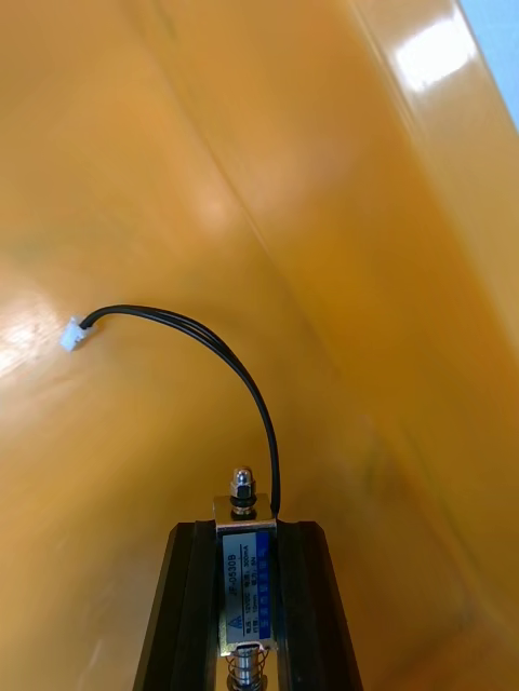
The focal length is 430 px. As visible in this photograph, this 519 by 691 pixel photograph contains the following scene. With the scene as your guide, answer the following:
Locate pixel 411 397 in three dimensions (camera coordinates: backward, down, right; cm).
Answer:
(-10.0, 1.5, 3.8)

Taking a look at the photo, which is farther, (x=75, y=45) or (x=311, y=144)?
(x=75, y=45)

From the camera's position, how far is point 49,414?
0.357 ft

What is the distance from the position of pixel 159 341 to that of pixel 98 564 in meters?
0.062

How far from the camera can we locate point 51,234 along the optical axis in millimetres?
107

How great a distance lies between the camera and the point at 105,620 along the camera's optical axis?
114mm

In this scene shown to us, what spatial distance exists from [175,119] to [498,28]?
0.349ft

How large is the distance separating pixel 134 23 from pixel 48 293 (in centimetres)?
7.2

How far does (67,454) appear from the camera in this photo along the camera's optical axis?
11.0cm

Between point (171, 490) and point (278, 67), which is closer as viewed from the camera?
point (278, 67)

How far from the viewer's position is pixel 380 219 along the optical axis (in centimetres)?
7.2

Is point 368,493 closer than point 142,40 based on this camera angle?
No

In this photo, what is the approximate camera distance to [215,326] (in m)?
0.117

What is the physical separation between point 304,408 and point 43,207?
0.288ft

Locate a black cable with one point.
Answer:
(216,351)

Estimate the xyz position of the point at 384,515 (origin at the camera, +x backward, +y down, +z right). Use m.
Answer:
(-0.131, 0.056, 0.042)

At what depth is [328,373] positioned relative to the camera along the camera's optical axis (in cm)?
12.4

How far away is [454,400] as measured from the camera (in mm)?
84
